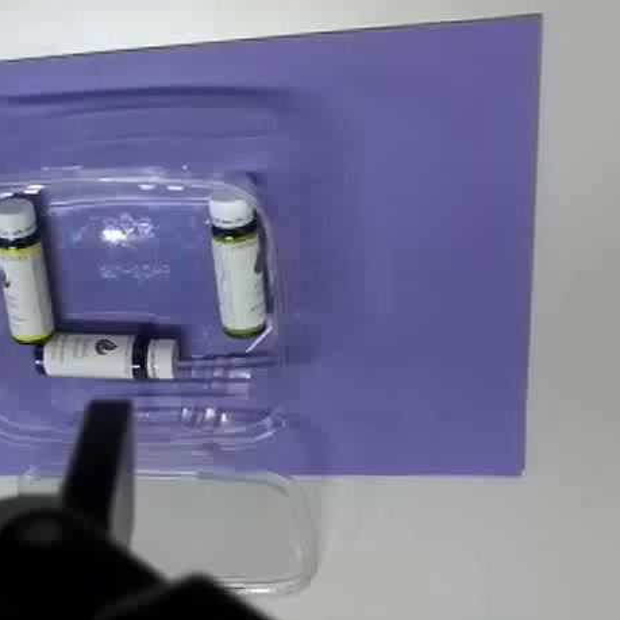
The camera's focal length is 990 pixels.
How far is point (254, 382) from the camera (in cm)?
56.6
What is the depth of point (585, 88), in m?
0.454
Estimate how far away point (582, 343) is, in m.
0.524
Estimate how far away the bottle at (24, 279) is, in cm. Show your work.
Actual size ≈ 8.3 cm
Opposite edges: (10, 196), (35, 344)
Size in the image = sqrt((35 - 10)^2 + (344 - 196)^2) = 150 px
Depth = focal length * actual size / size in the image = 990 * 8.3 / 150 = 54.8 cm
